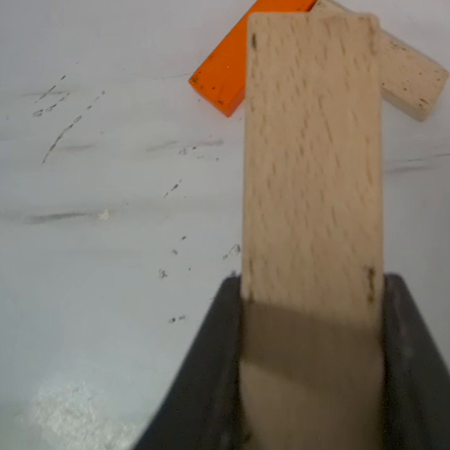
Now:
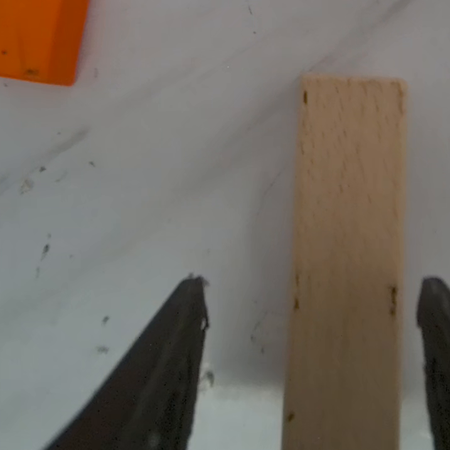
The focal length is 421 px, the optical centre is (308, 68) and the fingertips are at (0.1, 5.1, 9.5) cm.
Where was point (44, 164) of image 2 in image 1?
[196, 146]
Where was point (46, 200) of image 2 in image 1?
[188, 163]
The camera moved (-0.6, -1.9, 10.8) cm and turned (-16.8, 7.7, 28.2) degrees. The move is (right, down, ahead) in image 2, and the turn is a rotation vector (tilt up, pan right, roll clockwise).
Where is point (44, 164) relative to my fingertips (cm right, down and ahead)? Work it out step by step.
In image 1: (196, 146)
Lens distortion: small
Corrected for the turn = (196, 146) rotated by (16.8, -7.7, -28.2) degrees = (161, 85)
Shift in x = 161 - 44 = 117 px
Pixels from centre = 161 - 308 = -147 px
Depth = (focal length · move right - pixels from centre · move ahead) / shift = (421 · (-0.6) - (-147) · 10.8) / 117 = (-252.6 - (-1587.6)) / 117 = 1335 / 117 = 11.4 cm
Right of the camera = (x - centre x) · depth / focal length = (44 - 308) · 11.4 / 421 = -7.1 cm
Down from the camera = (y - centre y) · depth / focal length = (164 - 68) · 11.4 / 421 = 2.6 cm
Offset = (right, down, depth) - fingertips = (-7.1, 2.6, 11.4) - (0.1, 5.1, 9.5) = (-7.2, -2.5, 1.9) cm
Between the fingers? no
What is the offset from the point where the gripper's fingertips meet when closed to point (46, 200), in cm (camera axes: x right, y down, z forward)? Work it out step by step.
In image 1: (188, 163)
Lens distortion: small
Corrected for the turn = (188, 163) rotated by (16.8, -7.7, -28.2) degrees = (163, 103)
Shift in x = 163 - 46 = 117 px
Pixels from centre = 163 - 308 = -145 px
Depth = (focal length · move right - pixels from centre · move ahead) / shift = (421 · (-0.6) - (-145) · 10.8) / 117 = (-252.6 - (-1566)) / 117 = 1313.4 / 117 = 11.2 cm
Right of the camera ≈ -6.9 cm
Down from the camera ≈ 3.3 cm
Offset = (right, down, depth) - fingertips = (-6.9, 3.3, 11.2) - (0.1, 5.1, 9.5) = (-7.0, -1.8, 1.7) cm
Between the fingers? no
